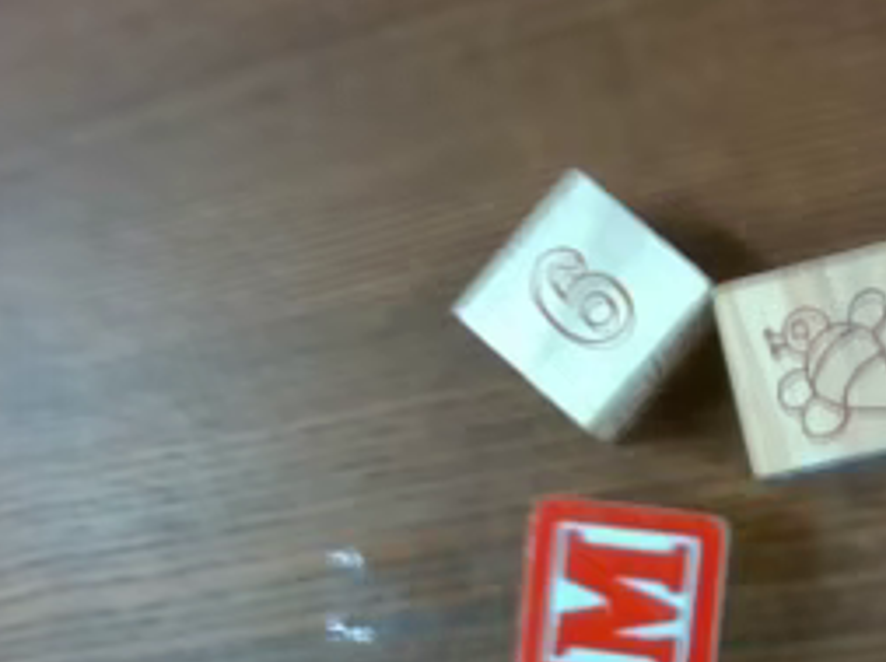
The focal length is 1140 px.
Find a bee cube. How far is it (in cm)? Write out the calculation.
Location: (821, 323)
Opposite edges: (807, 262), (855, 456)
Apparent size = √((855 - 807)² + (456 - 262)²) = 200 px
True size ≈ 3.0 cm
Depth = focal length × true size / apparent size = 1140 × 3.0 / 200 = 17.1 cm
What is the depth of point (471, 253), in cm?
21.5
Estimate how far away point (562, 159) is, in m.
0.212
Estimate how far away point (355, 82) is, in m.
0.221
